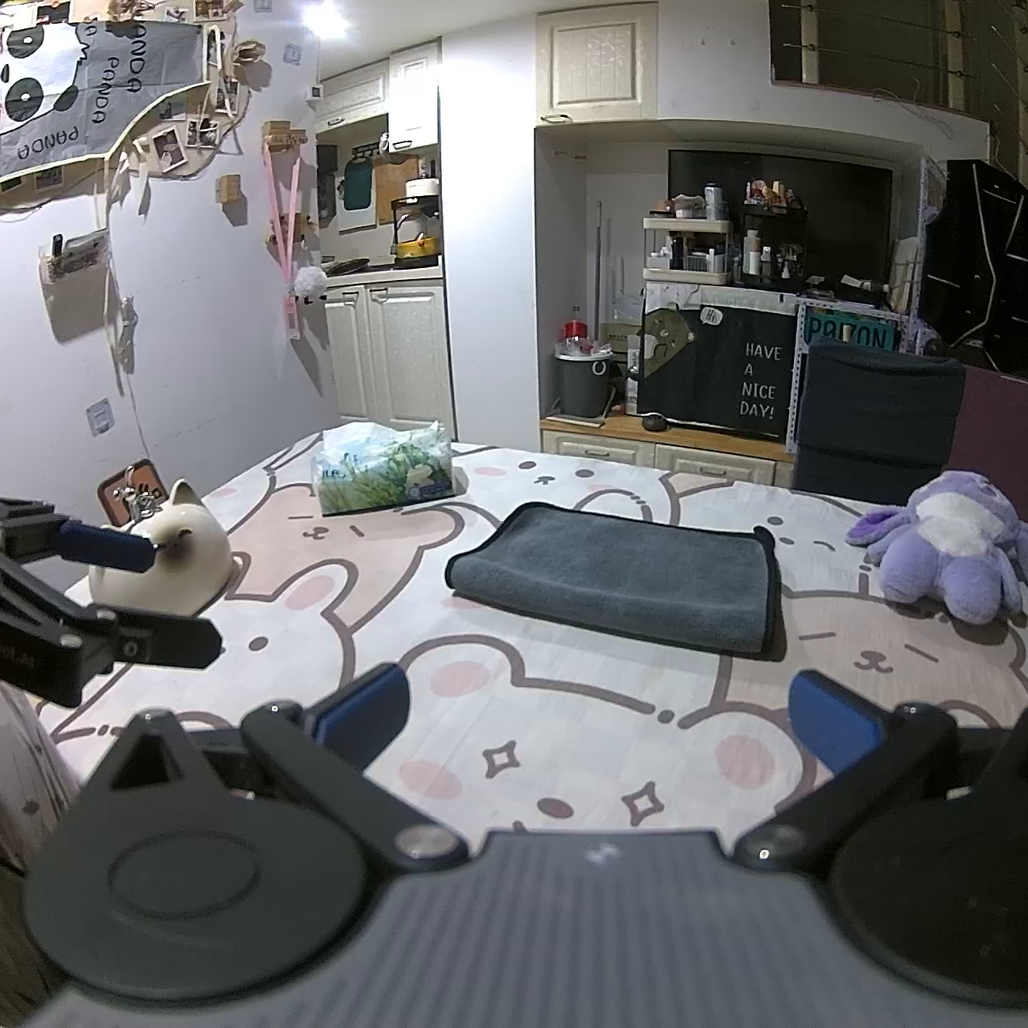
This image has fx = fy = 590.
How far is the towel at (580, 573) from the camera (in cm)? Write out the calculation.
Physical span ≈ 31.5 cm
Edges: (449, 560), (780, 595)
Span in pixels = √((780 - 449)² + (595 - 560)²) = 333 px
Depth = focal length × physical span / span in pixels = 590 × 31.5 / 333 = 55.8 cm
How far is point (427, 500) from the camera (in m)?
0.732
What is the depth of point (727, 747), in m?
0.399
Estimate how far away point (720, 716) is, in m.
0.427
